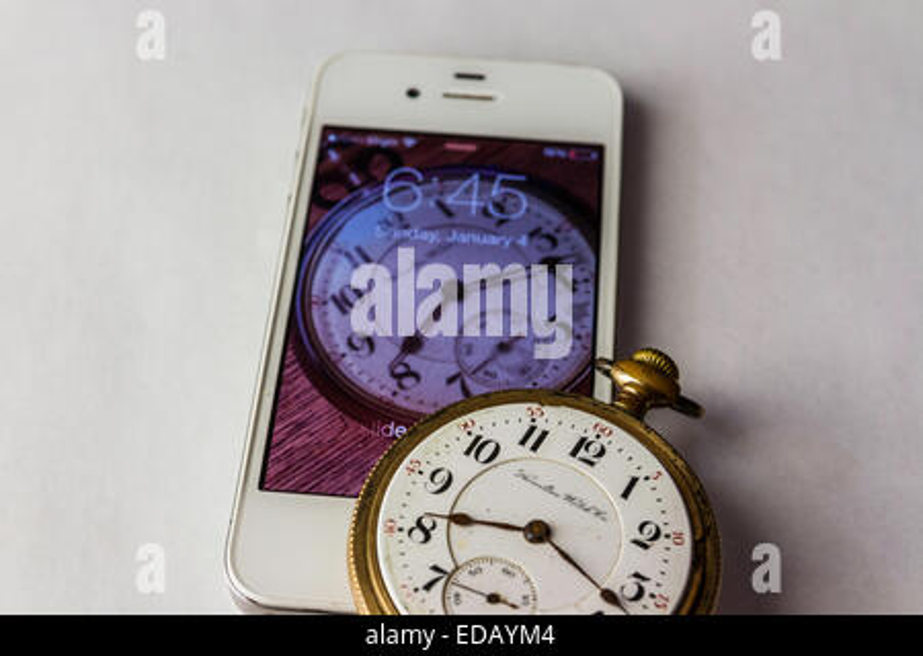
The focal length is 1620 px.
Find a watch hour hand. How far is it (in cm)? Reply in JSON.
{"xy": [474, 521], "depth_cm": 23.8}
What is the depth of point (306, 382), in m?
0.272
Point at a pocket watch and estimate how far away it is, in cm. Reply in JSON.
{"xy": [538, 509], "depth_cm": 23.9}
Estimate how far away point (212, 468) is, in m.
0.271
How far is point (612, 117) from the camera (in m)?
0.301
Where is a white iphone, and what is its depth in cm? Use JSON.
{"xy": [419, 283], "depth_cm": 28.1}
